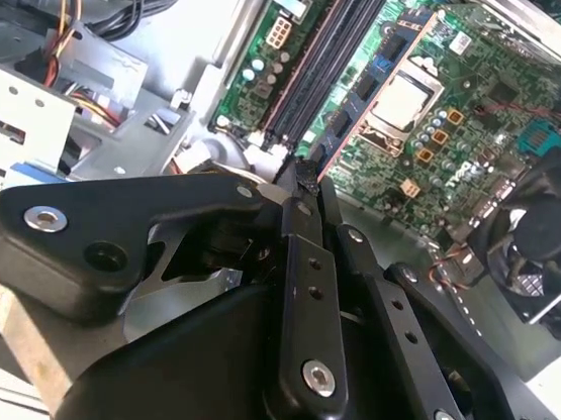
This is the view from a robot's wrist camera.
pixel [103, 364] z distance from camera ... 0.058 m.
nearer item, pixel [516, 382] vs pixel [263, 261] ... Pixel [516, 382].
far object pixel [151, 345] vs pixel [355, 285] ... Pixel [355, 285].
direct distance pixel [151, 345]–pixel [356, 327] ... 0.046 m.
further back: pixel [356, 327] or pixel [332, 143] ... Pixel [332, 143].
direct distance pixel [355, 285]–pixel [263, 261] ... 0.025 m.
